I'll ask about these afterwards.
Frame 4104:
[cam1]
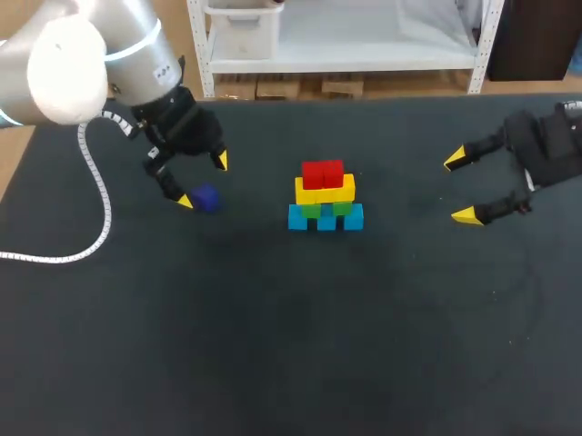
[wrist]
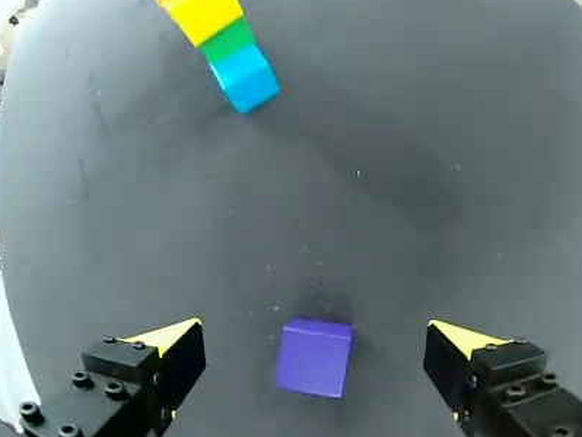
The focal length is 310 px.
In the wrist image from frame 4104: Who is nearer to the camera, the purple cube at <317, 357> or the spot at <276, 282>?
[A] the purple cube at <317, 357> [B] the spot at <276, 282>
[A]
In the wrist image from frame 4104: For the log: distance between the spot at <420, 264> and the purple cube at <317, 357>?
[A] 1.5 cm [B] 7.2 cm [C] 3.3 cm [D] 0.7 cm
[B]
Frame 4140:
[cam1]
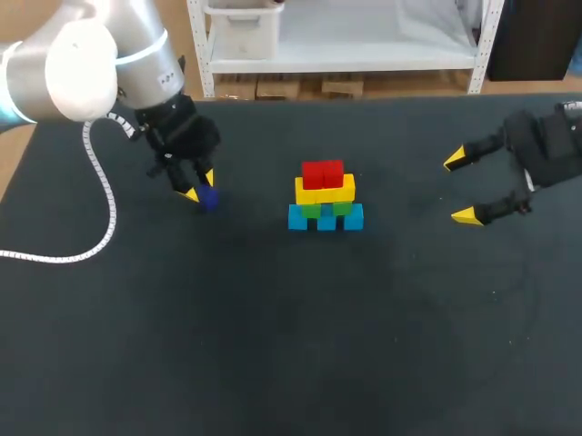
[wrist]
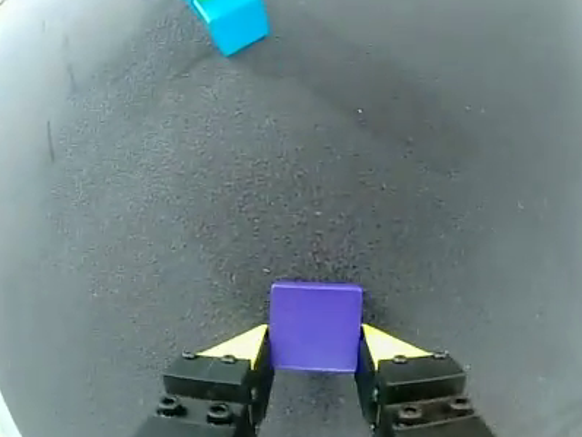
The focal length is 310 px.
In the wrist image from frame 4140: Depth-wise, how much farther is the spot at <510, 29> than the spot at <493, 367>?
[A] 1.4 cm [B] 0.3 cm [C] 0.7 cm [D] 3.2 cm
[D]
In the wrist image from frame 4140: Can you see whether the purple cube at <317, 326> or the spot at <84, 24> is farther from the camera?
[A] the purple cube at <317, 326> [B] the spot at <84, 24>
[B]
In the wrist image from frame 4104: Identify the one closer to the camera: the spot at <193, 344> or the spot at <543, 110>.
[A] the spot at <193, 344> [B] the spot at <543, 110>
[A]
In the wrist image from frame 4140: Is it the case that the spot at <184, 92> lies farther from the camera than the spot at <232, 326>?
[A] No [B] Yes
[B]
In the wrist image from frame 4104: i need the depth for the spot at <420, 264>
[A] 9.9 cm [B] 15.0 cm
[B]
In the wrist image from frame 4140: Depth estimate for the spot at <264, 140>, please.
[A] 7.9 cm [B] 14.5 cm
[B]
